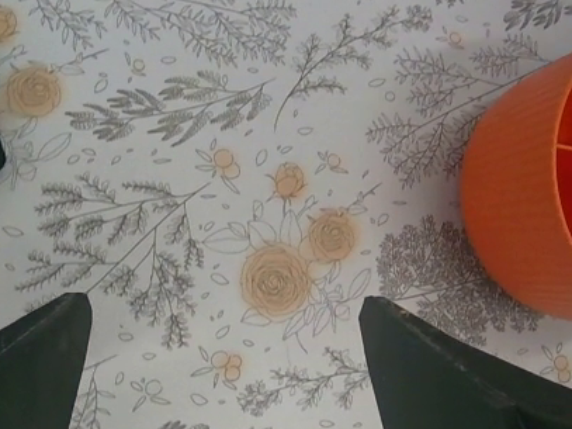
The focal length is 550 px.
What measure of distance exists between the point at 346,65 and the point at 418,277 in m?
0.13

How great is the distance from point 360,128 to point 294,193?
0.187 ft

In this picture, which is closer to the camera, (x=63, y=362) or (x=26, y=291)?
(x=63, y=362)

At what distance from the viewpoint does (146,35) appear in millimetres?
297

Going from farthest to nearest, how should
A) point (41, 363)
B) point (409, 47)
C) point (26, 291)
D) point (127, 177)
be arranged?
point (409, 47) > point (127, 177) > point (26, 291) > point (41, 363)

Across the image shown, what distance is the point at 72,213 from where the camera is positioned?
271 mm

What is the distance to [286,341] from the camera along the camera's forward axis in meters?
0.30

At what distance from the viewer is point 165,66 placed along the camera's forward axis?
0.978ft

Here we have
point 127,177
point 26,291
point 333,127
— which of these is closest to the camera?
point 26,291

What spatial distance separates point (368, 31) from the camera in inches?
13.42

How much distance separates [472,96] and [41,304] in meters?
0.28

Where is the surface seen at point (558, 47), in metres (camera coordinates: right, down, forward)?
(0.177, -0.109, 0.384)

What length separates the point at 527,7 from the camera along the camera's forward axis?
0.38 m

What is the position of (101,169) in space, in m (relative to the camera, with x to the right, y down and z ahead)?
(-0.095, -0.023, 0.279)

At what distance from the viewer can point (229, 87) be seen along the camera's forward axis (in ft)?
1.01

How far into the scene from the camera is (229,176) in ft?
0.98

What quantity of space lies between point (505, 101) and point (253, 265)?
0.520ft

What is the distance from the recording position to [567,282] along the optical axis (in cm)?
26.7

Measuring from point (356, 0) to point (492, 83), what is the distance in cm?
10.1

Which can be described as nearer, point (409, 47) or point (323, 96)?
point (323, 96)

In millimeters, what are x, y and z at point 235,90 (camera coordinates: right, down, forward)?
(-29, -68, 309)

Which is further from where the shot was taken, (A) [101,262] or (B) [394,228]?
(B) [394,228]

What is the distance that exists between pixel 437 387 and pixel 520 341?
0.890 feet
